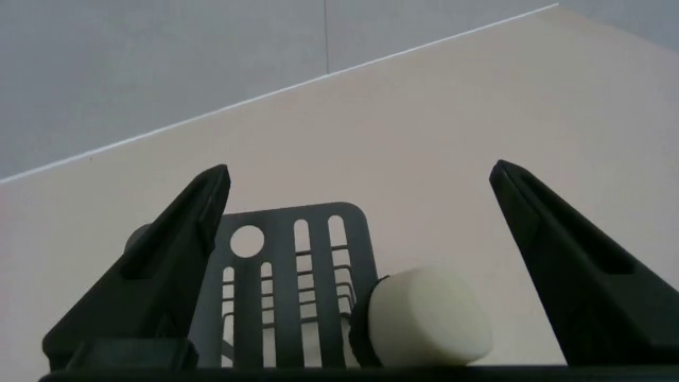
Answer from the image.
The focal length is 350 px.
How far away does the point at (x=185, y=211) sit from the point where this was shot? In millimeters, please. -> 103 millimeters
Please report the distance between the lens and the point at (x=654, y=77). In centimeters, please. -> 66.4 centimeters
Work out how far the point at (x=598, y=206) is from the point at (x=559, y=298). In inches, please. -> 18.1 inches
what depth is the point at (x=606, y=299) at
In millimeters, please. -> 76 millimeters
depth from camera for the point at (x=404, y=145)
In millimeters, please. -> 530 millimeters
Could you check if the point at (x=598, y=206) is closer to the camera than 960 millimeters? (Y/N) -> Y
